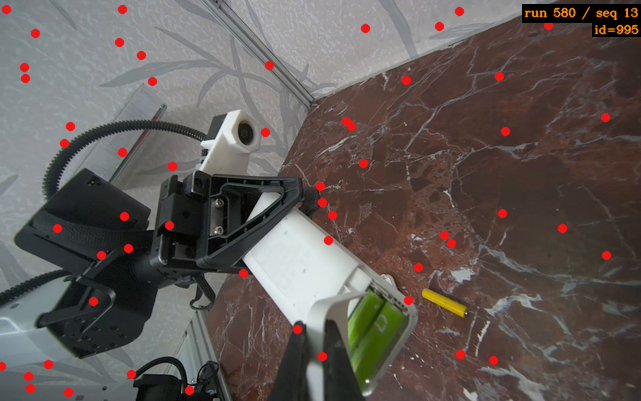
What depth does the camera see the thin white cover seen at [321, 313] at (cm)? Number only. 8.7
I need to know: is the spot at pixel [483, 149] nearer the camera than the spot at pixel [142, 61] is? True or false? True.
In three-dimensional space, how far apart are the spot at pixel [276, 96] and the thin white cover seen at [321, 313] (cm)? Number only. 76.9
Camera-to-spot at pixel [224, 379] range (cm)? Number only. 45.1
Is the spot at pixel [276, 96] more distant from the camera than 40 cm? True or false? True.
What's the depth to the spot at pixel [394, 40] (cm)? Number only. 49.1
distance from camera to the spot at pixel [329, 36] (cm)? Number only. 55.8
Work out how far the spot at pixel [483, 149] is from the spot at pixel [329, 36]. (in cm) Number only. 45.6
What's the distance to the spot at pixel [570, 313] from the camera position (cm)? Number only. 18.0
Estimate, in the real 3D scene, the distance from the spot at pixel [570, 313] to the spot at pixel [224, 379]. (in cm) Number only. 53.0
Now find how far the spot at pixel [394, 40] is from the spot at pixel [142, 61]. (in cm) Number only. 59.6
